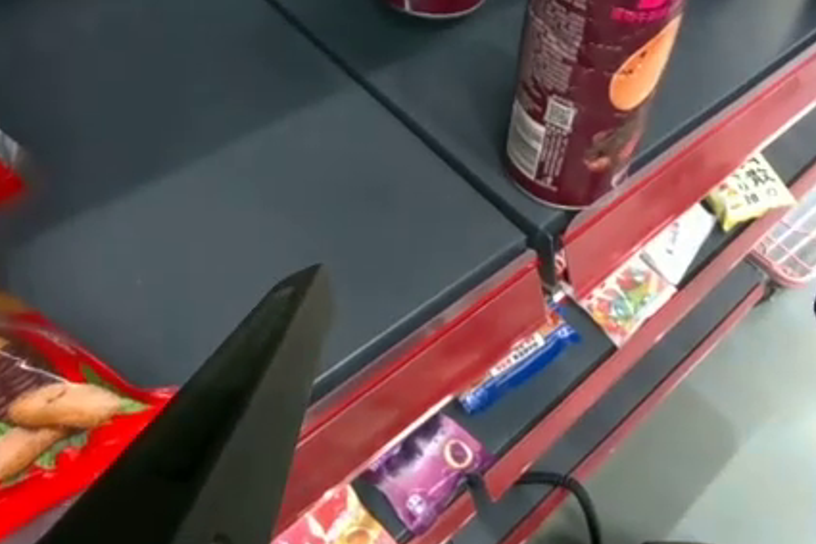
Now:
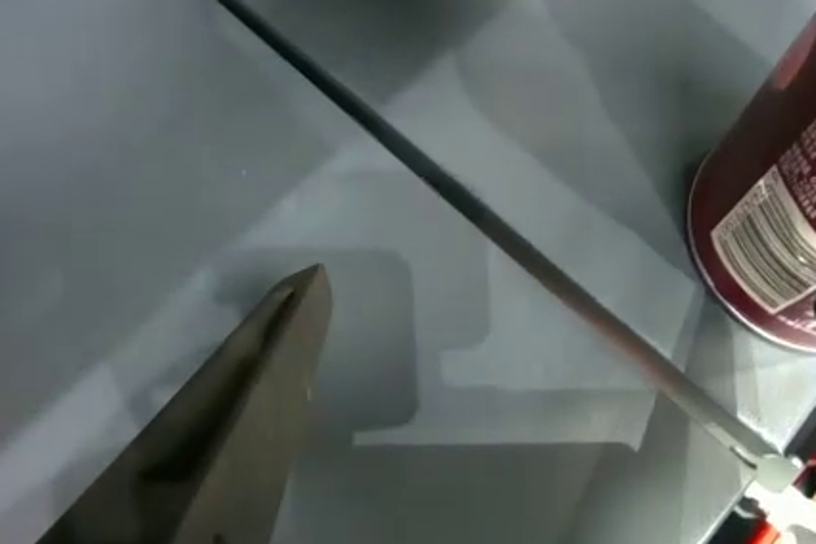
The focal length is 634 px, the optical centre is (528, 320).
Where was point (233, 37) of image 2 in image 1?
[301, 38]
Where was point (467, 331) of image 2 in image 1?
[395, 164]
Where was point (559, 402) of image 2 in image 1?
[436, 197]
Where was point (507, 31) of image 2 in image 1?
[439, 52]
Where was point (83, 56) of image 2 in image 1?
[225, 36]
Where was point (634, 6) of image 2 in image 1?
[506, 50]
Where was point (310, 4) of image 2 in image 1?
[341, 30]
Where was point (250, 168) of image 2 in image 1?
[300, 89]
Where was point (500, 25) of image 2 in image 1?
[436, 50]
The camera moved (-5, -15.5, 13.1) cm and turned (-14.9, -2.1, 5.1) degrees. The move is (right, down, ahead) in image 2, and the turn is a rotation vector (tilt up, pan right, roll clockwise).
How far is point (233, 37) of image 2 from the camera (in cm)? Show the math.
Match in image 1: (301, 38)
Lens distortion: small
With the camera's turn undone = (301, 38) rotated by (14.9, 2.1, -5.1) degrees = (256, -159)
Parallax in y = -159 - 37 = -196 px
Pixels from centre = -159 - 320 = -479 px
Depth = (focal length * move down - pixels from centre * move ahead) / parallax = (634 * (-15.5) - (-479) * 13.1) / (-196) = (-9827 - (-6274.9)) / (-196) = -3552.1 / (-196) = 18.1 cm
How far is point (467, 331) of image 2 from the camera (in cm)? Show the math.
Match in image 1: (395, 164)
Lens distortion: small
With the camera's turn undone = (395, 164) rotated by (14.9, 2.1, -5.1) degrees = (384, -12)
Parallax in y = -12 - 331 = -343 px
Pixels from centre = -12 - 320 = -332 px
Depth = (focal length * move down - pixels from centre * move ahead) / parallax = (634 * (-15.5) - (-332) * 13.1) / (-343) = (-9827 - (-4349.2)) / (-343) = -5477.8 / (-343) = 16.0 cm
